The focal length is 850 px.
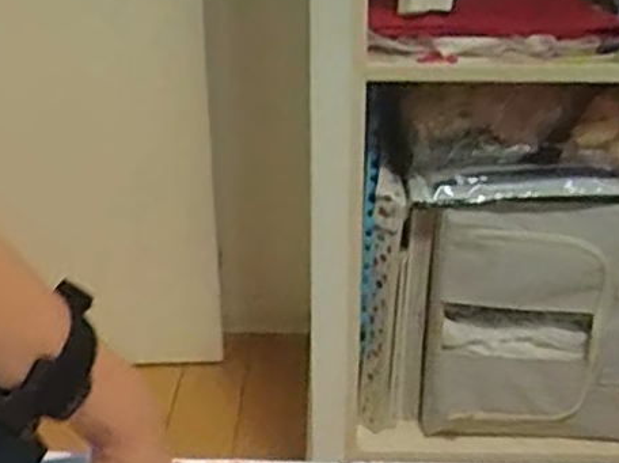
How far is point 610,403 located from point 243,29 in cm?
77.4

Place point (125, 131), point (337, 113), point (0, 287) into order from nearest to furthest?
1. point (0, 287)
2. point (337, 113)
3. point (125, 131)

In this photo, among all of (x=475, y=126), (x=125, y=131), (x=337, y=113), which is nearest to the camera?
(x=337, y=113)

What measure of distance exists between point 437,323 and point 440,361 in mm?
61

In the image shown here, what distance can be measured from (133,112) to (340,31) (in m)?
0.568

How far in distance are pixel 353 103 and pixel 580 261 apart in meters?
0.386

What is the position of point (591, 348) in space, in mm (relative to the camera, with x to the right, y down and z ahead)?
(402, 167, 1200)

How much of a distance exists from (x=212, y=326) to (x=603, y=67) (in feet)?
2.722

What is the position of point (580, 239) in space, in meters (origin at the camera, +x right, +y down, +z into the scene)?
(0.370, 0.011, 1.152)

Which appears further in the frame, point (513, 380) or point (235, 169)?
point (235, 169)

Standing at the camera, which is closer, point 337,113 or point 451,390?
point 337,113

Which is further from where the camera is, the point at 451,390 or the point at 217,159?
the point at 217,159

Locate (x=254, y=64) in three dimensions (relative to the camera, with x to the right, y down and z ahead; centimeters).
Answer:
(-8.2, -24.8, 126.8)

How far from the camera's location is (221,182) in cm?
159.5

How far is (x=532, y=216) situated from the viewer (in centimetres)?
114.8

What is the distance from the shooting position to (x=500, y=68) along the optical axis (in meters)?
1.077

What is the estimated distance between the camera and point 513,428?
4.144ft

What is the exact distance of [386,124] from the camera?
1174 mm

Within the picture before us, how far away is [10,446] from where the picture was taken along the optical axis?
1.480ft

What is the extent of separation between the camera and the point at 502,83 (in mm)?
1098

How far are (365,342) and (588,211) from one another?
371mm

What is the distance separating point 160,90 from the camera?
4.741 feet

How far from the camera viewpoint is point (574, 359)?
1209 millimetres
